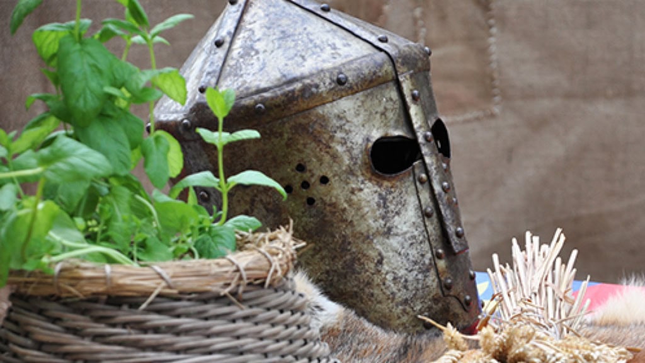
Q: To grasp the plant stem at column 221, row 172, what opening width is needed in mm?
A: 3 millimeters
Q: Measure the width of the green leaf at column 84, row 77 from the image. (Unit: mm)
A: 39 millimeters
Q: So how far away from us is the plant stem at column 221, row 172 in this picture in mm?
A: 990 millimeters
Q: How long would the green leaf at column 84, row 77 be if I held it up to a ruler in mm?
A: 64 millimeters
